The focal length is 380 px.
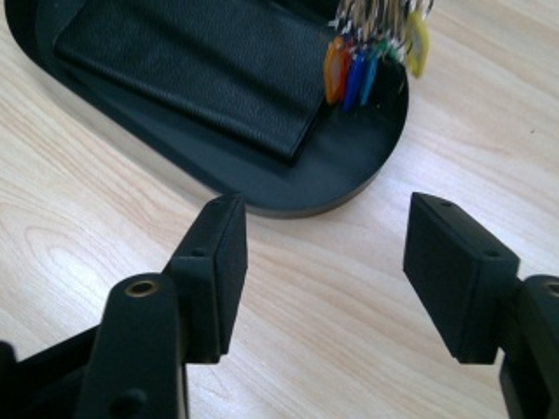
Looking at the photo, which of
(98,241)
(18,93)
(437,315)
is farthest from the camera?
(18,93)

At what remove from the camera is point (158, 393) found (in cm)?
4.9

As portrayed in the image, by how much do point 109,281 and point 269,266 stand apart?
4.11 inches

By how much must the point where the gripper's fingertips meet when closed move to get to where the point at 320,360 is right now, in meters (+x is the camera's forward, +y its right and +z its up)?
(0.117, 0.011, -0.085)

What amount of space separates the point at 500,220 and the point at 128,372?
0.249 m

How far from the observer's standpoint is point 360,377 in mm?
225

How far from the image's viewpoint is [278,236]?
247 mm

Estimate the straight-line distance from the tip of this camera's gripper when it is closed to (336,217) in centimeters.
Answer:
13.7

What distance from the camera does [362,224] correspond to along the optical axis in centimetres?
24.5

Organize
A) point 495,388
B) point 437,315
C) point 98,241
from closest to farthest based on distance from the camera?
point 437,315 → point 495,388 → point 98,241

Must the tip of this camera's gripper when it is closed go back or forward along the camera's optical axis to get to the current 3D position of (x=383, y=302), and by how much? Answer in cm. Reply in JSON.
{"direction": "forward", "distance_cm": 12.1}

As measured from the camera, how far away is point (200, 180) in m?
0.257

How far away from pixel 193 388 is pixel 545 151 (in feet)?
0.902

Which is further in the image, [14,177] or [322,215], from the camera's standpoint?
[14,177]

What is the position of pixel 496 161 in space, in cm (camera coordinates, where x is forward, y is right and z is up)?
(24.8, 14.6, 3.2)

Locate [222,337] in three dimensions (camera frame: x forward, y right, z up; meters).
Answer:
(0.081, -0.012, -0.027)

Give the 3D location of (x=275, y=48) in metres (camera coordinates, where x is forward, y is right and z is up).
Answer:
(0.266, -0.003, 0.113)

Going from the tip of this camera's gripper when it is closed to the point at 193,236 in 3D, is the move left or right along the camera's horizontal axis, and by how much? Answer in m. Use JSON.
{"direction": "left", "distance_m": 0.033}

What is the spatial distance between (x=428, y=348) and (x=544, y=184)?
13.3 centimetres

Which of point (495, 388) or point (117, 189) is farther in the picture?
point (117, 189)

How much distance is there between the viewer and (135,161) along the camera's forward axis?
26.6 centimetres

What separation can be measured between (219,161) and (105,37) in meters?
0.118

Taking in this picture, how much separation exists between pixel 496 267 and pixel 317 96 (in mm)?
197

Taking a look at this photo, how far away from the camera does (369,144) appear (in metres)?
0.251

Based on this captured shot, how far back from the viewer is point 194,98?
25.5 centimetres

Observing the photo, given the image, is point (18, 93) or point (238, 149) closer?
point (238, 149)

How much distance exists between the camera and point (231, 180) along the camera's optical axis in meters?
0.256
